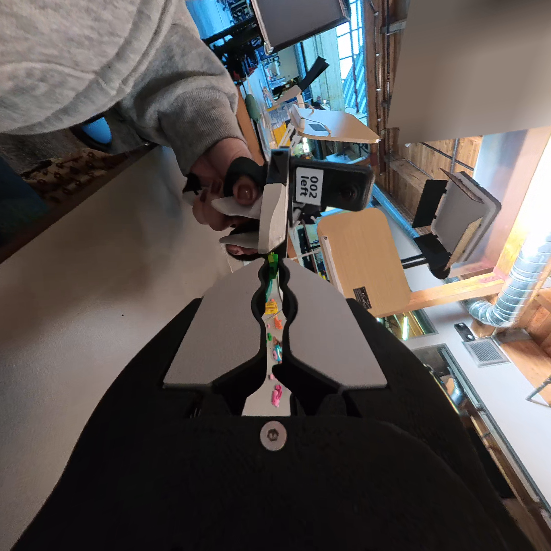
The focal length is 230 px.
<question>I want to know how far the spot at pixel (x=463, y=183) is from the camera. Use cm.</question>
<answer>About 75.8cm from the camera.</answer>
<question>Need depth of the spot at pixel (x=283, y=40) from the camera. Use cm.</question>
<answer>It's roughly 82.6cm from the lens.</answer>
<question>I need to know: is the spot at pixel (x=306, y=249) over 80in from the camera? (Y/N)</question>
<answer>Y</answer>
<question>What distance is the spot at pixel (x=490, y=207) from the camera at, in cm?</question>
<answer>Looks like 67.8cm.</answer>
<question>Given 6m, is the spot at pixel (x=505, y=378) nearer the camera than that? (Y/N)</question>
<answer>Y</answer>
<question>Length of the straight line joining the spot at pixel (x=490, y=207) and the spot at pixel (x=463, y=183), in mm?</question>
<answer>Somewhere around 129mm.</answer>
